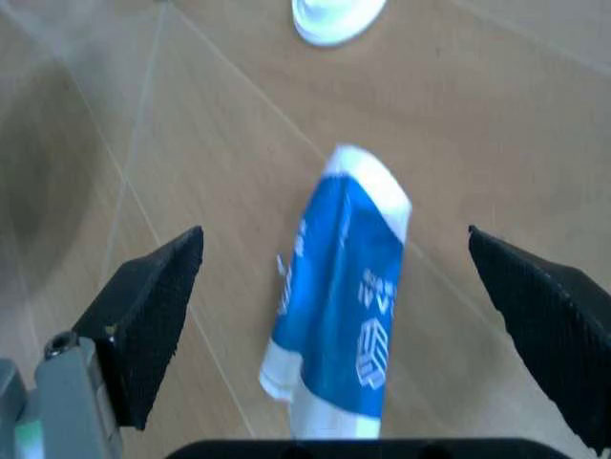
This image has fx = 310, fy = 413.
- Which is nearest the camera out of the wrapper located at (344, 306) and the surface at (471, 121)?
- The wrapper located at (344, 306), by the look of it.
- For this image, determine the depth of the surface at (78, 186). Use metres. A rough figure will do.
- It's 0.37 metres away.
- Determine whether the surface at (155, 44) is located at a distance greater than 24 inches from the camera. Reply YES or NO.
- NO
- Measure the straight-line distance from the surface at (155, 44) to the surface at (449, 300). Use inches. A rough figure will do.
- It's about 16 inches.
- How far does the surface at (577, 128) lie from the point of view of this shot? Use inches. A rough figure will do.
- Its depth is about 8 inches.
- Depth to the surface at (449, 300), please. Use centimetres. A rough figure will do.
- About 19 centimetres.
